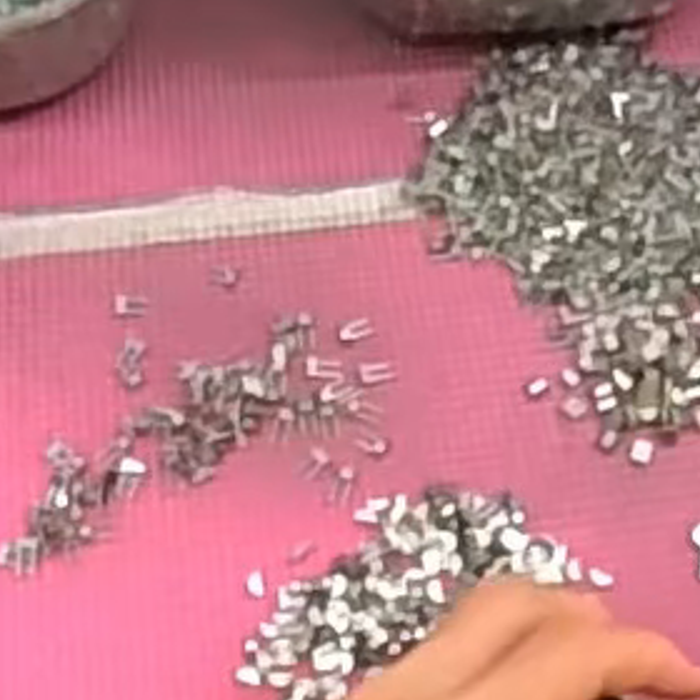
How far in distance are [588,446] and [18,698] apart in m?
0.167

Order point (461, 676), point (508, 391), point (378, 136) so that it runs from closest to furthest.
point (461, 676) → point (508, 391) → point (378, 136)

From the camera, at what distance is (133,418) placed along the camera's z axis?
0.433 m

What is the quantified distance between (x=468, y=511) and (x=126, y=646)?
0.317ft

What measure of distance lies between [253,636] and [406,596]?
0.135 feet

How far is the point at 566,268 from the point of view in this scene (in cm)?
45.1

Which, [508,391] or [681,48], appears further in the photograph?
[681,48]

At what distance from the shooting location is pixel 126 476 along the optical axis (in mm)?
424

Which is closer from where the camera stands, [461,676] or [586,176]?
[461,676]

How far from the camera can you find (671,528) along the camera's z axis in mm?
411

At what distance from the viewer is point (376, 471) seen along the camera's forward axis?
0.424 m

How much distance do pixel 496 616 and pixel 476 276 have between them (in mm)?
142

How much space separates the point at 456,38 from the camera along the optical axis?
0.497 meters

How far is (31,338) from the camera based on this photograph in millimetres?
451

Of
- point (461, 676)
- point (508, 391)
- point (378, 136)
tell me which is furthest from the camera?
point (378, 136)

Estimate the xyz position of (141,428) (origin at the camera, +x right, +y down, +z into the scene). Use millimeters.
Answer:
(-58, 22, 432)

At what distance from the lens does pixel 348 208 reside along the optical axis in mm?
471

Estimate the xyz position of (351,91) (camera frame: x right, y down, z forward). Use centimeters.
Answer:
(0.1, -8.5, 49.3)

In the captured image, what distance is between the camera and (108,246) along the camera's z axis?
0.469 metres

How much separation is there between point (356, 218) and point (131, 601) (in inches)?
5.42

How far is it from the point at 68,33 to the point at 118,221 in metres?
0.058

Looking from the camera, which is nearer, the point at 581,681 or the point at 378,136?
the point at 581,681

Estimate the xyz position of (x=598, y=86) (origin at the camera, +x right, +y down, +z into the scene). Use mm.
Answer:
(80, -86, 478)
